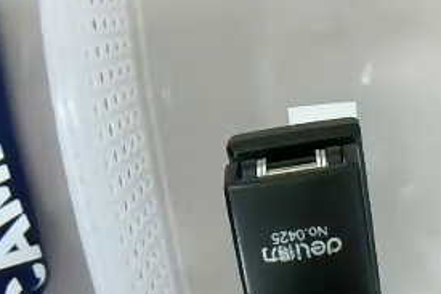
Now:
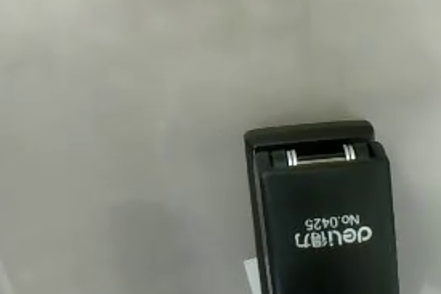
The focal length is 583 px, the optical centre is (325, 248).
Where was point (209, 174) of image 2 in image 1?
[275, 56]
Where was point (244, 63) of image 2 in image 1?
[301, 2]
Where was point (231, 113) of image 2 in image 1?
[291, 26]
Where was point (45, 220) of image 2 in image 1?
[183, 69]
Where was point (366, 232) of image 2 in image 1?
moved
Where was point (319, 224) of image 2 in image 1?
moved
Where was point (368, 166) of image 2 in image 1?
moved
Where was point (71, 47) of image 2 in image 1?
out of view
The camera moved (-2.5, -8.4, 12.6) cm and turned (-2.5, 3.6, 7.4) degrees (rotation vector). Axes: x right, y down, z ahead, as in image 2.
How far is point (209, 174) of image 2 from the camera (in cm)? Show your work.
Same point in image 1: (275, 56)
Lens distortion: too large to triangulate
Depth ~ 14.9 cm
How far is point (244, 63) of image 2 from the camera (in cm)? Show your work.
Same point in image 1: (301, 2)
Lens distortion: too large to triangulate
Depth ~ 13.9 cm
